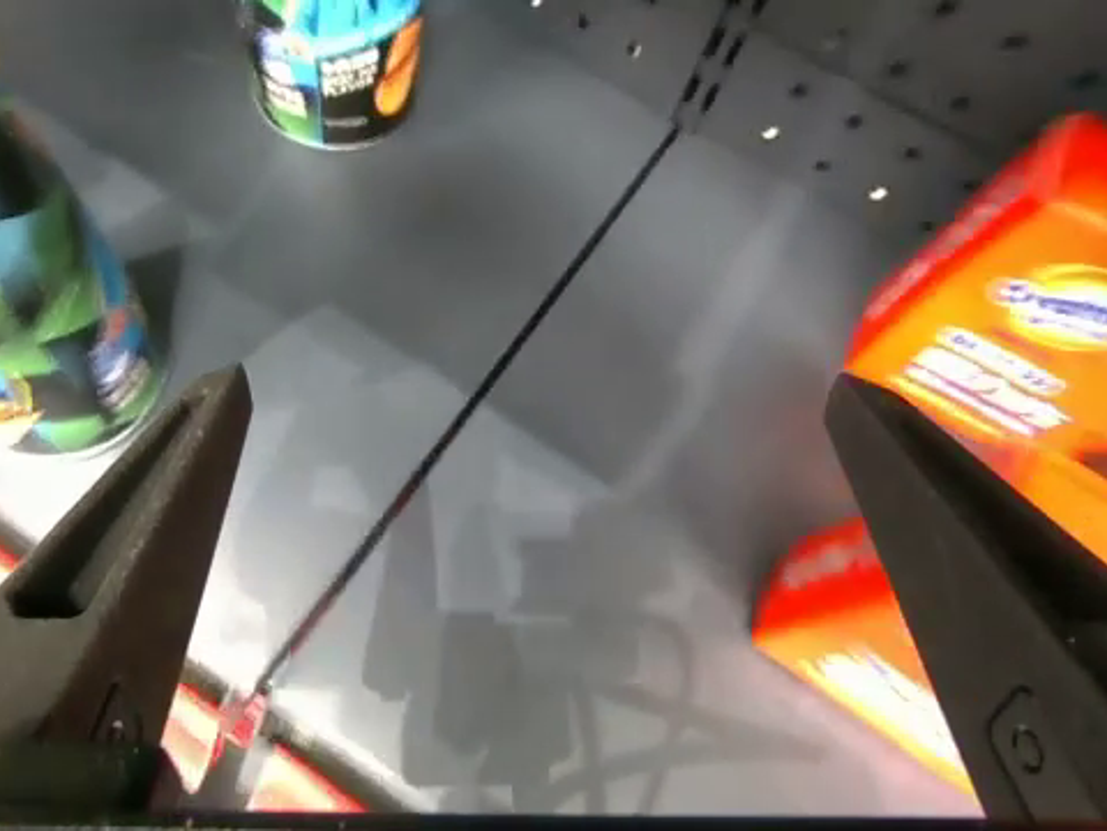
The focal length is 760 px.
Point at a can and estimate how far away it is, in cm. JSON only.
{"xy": [337, 47], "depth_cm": 26.2}
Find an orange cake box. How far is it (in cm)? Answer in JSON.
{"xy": [1043, 331], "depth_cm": 24.3}
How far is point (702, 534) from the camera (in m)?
0.260
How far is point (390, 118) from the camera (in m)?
0.305
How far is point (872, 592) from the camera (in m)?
0.190
